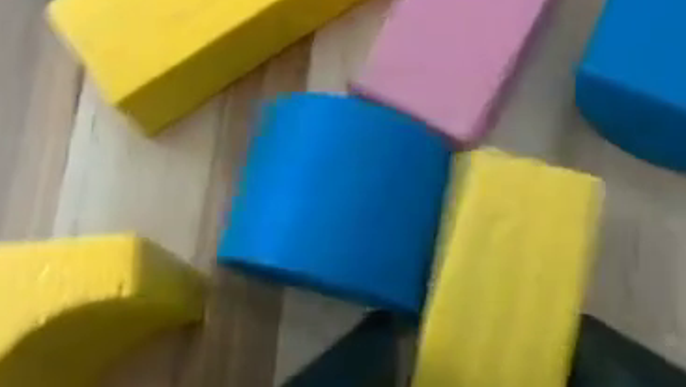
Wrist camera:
Prompt: How far apart are the yellow bar at (486, 337) and the spot at (313, 70) in real space, point to point, in centimeters? Roughly is fine.
Response: 6 centimeters

Prompt: What's the range from the camera to the spot at (313, 70), in centimeters? Roughly is fine.
Response: 11 centimeters

Prompt: Say the depth of the yellow bar at (486, 337). Give it in centimeters. Roughly is fine.
Response: 7 centimeters

Prompt: What is the distance between the camera and the spot at (438, 101), in centimeters? Roughly is fine.
Response: 9 centimeters

Prompt: Is the spot at (159, 38) nearer the camera than the spot at (367, 275) is?
Response: nope

Prompt: Which of the spot at (212, 230) or the spot at (356, 253) is the shorter distance from the camera?
Response: the spot at (356, 253)

